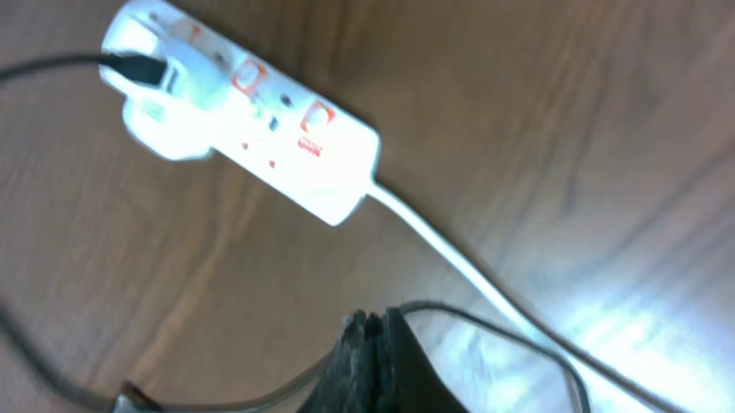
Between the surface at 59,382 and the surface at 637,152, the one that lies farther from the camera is the surface at 59,382.
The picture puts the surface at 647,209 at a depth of 8 inches.
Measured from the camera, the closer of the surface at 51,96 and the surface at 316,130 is the surface at 316,130.
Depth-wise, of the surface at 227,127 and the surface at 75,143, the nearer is the surface at 227,127.
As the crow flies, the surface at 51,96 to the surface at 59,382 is 10 inches.
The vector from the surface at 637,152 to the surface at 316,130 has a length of 7 inches.
